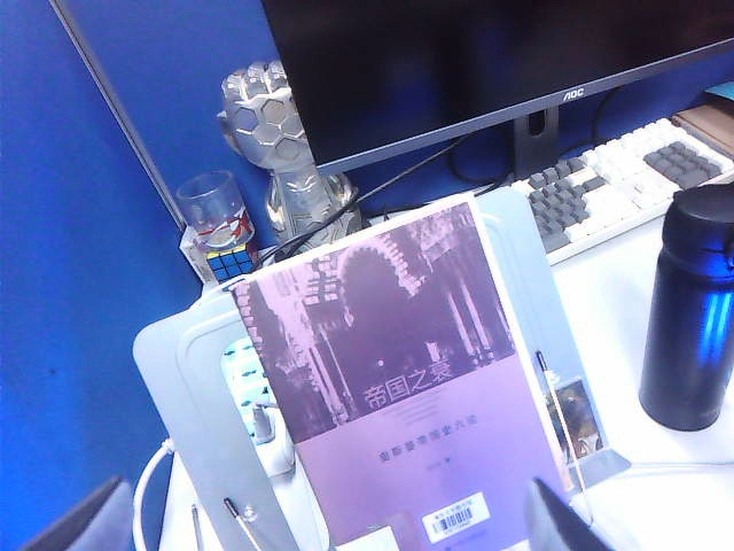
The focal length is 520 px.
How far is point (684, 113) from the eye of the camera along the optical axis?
0.791 m

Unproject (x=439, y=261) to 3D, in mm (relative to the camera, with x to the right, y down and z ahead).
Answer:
(37, -9, 307)

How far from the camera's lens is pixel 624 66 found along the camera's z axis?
0.613m

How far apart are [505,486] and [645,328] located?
0.305 metres

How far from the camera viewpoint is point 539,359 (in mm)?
375

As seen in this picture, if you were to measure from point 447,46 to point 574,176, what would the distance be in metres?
0.259

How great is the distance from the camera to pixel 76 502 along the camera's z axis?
40.4 centimetres

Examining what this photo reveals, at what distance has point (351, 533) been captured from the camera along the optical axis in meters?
0.319

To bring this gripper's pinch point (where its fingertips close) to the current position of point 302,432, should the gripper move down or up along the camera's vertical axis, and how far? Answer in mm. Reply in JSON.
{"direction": "down", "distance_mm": 53}

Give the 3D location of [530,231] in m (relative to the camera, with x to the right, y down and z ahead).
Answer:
(0.107, -0.032, 0.364)

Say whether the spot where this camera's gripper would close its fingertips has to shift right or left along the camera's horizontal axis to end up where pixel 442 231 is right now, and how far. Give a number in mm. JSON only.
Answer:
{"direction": "right", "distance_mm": 48}

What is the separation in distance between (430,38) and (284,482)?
0.450 meters

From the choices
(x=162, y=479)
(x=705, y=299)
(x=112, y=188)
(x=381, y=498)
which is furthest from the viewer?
(x=112, y=188)

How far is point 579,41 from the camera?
1.915 feet

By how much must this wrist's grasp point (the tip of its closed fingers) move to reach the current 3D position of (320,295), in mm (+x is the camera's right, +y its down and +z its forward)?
(-23, -27, 203)

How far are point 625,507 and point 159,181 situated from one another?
67.2 centimetres

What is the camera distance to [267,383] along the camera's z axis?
1.045 ft

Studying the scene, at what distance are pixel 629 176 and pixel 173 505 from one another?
663mm

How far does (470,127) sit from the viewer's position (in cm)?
61.5

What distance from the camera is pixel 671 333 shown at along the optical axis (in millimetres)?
403

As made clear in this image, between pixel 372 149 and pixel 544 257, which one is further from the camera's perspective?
pixel 372 149

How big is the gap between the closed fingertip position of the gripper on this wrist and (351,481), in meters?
0.237

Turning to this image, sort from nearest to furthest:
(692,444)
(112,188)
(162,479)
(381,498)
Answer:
(381,498), (692,444), (162,479), (112,188)

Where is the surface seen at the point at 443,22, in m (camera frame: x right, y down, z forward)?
(0.069, -0.262, 0.539)

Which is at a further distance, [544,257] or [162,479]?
[162,479]

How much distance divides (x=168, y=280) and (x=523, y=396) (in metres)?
0.518

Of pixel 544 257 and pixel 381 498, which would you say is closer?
pixel 381 498
